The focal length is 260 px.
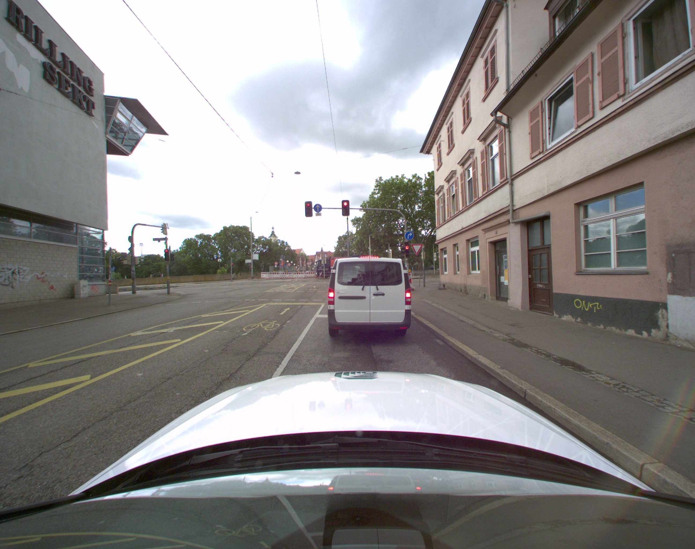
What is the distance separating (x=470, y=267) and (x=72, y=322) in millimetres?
17368

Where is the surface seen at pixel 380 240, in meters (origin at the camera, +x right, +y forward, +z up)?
(4.86, 44.80, 5.51)

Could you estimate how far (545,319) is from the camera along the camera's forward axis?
734cm

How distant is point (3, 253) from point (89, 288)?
5715 millimetres

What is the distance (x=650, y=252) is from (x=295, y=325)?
320 inches

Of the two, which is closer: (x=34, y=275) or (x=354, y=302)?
(x=354, y=302)

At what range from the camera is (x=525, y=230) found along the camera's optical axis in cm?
899

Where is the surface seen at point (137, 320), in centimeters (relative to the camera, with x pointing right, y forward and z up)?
(-725, 878, -159)

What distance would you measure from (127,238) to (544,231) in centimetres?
2719

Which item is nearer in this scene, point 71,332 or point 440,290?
point 71,332

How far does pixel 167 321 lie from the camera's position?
8422 mm

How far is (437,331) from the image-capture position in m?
6.28

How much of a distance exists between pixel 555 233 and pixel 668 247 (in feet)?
8.88

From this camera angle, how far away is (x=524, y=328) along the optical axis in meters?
6.45

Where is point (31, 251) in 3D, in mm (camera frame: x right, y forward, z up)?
(-17166, 13897, 1157)

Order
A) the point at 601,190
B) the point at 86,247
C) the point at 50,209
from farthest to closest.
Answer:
1. the point at 86,247
2. the point at 50,209
3. the point at 601,190

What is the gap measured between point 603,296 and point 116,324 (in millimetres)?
13533

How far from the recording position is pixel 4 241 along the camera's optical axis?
12.6m

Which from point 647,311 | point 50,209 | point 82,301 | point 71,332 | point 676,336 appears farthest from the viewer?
point 82,301

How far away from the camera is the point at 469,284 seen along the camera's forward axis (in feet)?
45.0

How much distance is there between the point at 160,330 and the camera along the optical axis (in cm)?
698

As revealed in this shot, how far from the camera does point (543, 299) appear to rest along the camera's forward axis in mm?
8399

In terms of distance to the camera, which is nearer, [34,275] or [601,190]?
[601,190]
